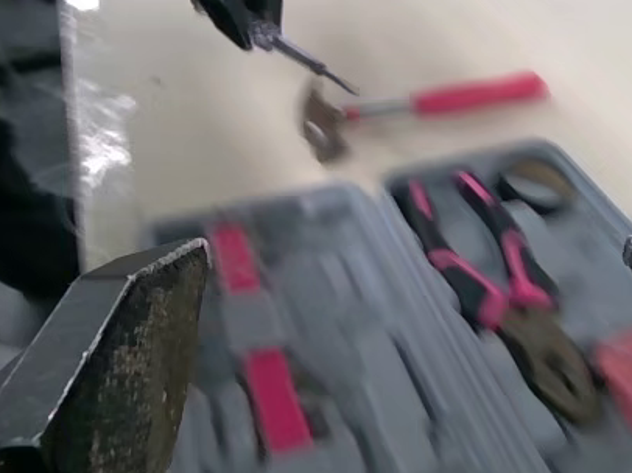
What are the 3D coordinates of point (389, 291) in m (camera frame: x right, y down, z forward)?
(0.036, 0.025, 0.291)

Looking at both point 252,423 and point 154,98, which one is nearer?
point 252,423

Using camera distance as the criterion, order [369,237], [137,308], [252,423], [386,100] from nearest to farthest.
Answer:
[137,308] → [252,423] → [369,237] → [386,100]

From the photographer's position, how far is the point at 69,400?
61mm

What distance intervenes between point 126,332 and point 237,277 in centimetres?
22.1

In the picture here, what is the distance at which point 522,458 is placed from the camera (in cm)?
23.2

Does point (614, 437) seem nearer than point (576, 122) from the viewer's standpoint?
Yes

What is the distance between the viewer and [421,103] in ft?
1.327

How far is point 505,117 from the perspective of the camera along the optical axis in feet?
1.364

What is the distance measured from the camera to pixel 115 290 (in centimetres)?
7.3

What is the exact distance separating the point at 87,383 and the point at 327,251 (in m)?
0.252

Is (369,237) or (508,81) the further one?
(508,81)

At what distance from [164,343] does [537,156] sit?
320 millimetres

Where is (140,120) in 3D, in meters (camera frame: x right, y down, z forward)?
(-0.113, -0.076, 0.406)

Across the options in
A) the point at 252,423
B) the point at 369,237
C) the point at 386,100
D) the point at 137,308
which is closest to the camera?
the point at 137,308

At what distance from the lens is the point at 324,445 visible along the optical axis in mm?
236

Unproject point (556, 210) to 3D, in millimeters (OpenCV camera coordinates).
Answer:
(135, -15, 334)

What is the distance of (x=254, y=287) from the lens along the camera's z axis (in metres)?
0.289

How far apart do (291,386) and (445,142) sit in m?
0.208

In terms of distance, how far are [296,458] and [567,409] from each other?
11.4 cm

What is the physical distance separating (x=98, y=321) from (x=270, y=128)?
33.9cm

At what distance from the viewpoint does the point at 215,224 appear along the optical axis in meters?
0.317

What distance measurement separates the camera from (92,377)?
0.065 metres
